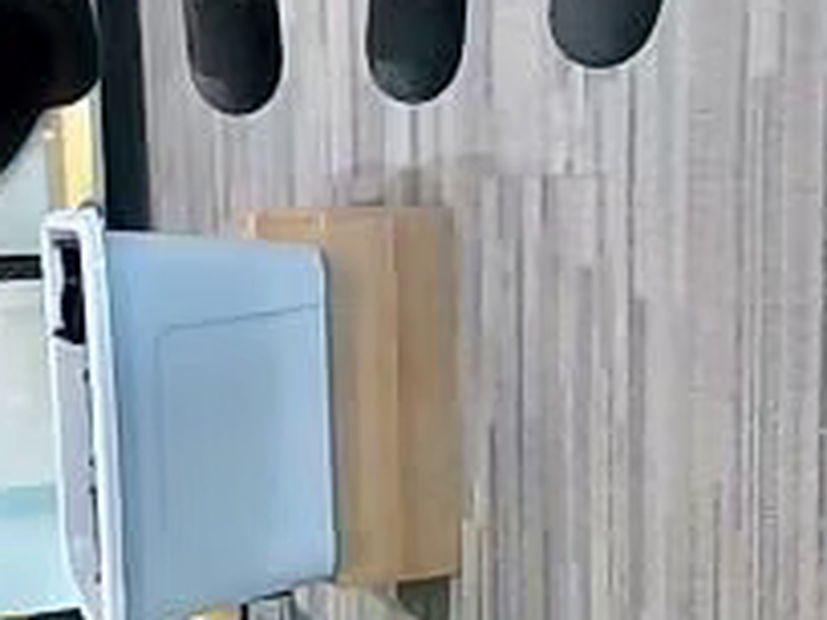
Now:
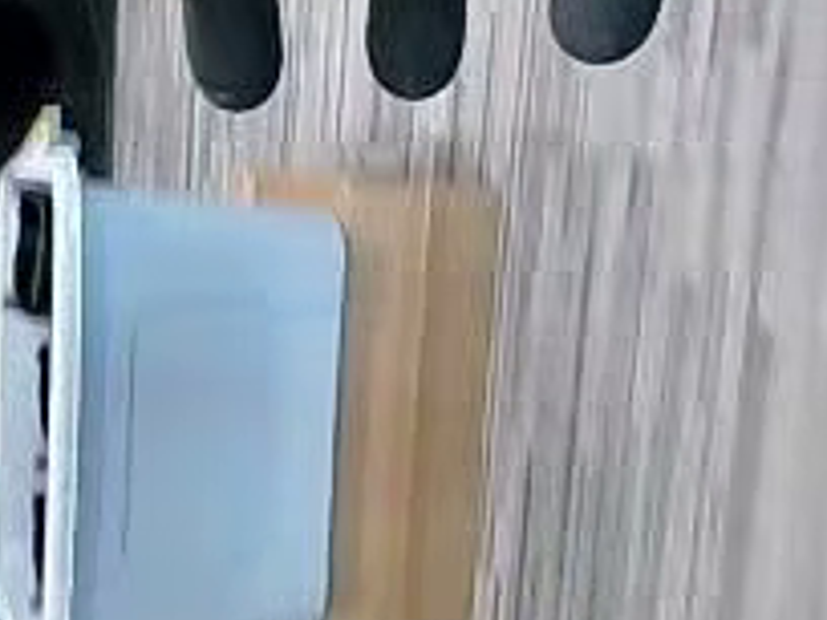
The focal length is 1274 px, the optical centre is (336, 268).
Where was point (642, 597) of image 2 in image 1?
[578, 524]
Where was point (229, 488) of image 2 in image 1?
[248, 466]
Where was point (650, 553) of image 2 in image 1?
[580, 487]
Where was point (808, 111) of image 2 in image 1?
[649, 130]
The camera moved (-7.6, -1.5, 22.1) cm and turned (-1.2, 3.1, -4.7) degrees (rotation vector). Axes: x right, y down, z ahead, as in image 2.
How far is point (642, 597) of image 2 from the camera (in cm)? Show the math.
Match in image 1: (578, 524)
Lens distortion: small
With the camera's turn undone = (578, 524) rotated by (1.2, -3.1, 4.7) degrees = (486, 510)
Shift in x = 486 - 642 = -156 px
Pixels from centre = 486 - 336 = 150 px
Depth = (focal length * move right - pixels from centre * move ahead) / shift = (1274 * (-7.6) - 150 * 22.1) / (-156) = (-9682.4 - 3315) / (-156) = -12997.4 / (-156) = 83.3 cm
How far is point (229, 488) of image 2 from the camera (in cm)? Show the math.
Match in image 1: (248, 466)
Lens distortion: small
With the camera's turn undone = (248, 466) rotated by (1.2, -3.1, 4.7) degrees = (164, 429)
Shift in x = 164 - 229 = -65 px
Pixels from centre = 164 - 336 = -172 px
Depth = (focal length * move right - pixels from centre * move ahead) / shift = (1274 * (-7.6) - (-172) * 22.1) / (-65) = (-9682.4 - (-3801.2)) / (-65) = -5881.2 / (-65) = 90.5 cm
